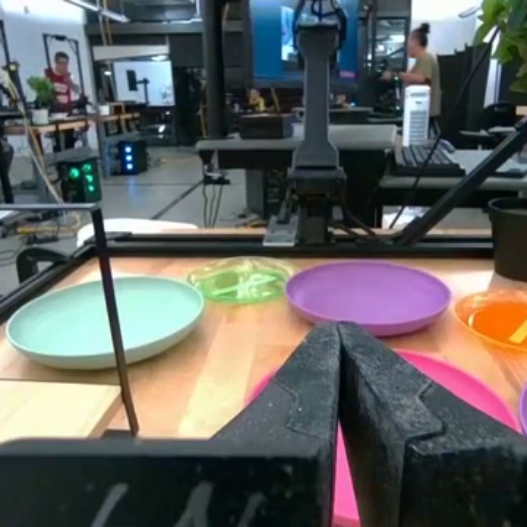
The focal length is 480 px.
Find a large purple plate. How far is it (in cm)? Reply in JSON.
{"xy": [382, 294], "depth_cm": 60.8}
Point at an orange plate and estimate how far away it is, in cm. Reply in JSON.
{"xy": [521, 321], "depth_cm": 53.2}
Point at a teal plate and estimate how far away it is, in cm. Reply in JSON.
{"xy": [57, 328], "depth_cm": 51.1}
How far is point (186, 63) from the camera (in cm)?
532.0
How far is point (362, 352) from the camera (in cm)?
8.8
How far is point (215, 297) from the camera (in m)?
0.60
